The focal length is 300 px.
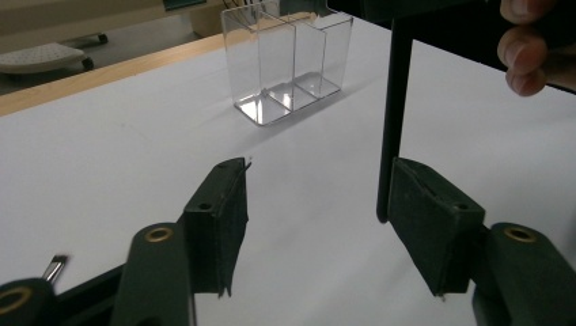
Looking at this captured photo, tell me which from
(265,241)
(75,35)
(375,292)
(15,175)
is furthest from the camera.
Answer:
(75,35)

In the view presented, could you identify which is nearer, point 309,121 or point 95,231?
point 95,231

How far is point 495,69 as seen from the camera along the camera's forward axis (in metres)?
0.413

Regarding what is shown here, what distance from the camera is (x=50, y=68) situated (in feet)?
4.985

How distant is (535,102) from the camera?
1.164 ft

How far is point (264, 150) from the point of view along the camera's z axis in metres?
0.288

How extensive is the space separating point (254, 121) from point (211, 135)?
0.159 feet

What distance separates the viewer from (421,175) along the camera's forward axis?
0.088m

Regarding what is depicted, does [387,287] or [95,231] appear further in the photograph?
[95,231]

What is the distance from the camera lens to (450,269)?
0.074 m

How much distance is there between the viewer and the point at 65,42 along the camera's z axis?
1.769 meters

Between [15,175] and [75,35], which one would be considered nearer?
[15,175]

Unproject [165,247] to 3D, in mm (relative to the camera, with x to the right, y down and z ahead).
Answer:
(-28, 19, 66)

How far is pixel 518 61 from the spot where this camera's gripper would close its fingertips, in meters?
0.118

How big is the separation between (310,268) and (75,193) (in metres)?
0.204

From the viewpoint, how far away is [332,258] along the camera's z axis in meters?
0.208

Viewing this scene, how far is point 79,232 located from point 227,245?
201 mm

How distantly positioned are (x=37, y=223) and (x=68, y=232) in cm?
2.9

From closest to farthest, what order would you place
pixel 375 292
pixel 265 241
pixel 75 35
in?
1. pixel 375 292
2. pixel 265 241
3. pixel 75 35

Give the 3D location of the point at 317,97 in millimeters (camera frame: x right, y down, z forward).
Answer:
(33, -76, 342)

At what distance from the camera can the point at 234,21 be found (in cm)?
25.5

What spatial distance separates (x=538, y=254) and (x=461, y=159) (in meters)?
0.252

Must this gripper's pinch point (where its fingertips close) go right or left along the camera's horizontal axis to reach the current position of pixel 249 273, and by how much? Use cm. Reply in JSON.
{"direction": "left", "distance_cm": 3.6}

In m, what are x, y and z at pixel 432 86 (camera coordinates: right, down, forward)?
(0.186, -0.099, 0.379)

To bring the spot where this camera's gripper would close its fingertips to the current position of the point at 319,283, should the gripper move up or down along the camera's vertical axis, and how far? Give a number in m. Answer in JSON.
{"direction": "down", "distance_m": 0.073}

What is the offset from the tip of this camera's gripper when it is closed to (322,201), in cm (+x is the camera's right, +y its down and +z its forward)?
(1.9, 2.5, 13.1)

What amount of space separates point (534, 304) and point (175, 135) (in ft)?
0.988
